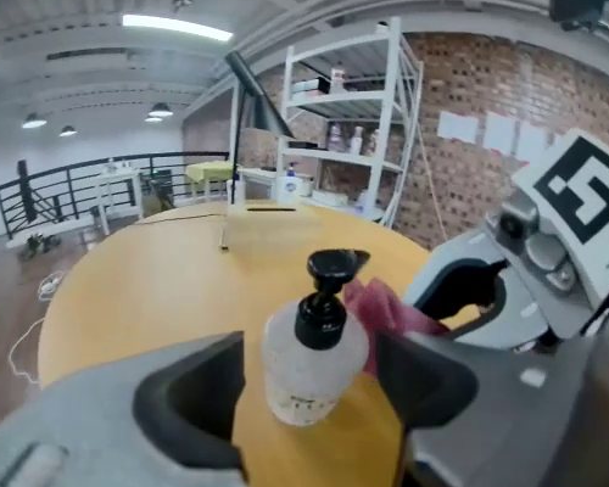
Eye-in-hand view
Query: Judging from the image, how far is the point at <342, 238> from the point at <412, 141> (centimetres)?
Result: Looks like 130.3 centimeters.
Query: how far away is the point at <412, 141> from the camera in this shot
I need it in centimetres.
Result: The camera is 124.7 centimeters from the point at <412, 141>.
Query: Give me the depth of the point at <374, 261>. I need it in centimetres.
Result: It's roughly 44.7 centimeters from the lens.
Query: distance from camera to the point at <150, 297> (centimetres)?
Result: Maybe 24.5 centimeters.
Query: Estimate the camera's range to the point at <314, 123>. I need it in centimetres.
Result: I'd estimate 188.4 centimeters.
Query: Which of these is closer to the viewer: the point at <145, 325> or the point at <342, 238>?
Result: Looks like the point at <145, 325>.
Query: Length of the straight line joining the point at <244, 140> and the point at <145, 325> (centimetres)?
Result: I'd say 340.8 centimeters.
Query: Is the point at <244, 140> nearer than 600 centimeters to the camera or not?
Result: Yep.
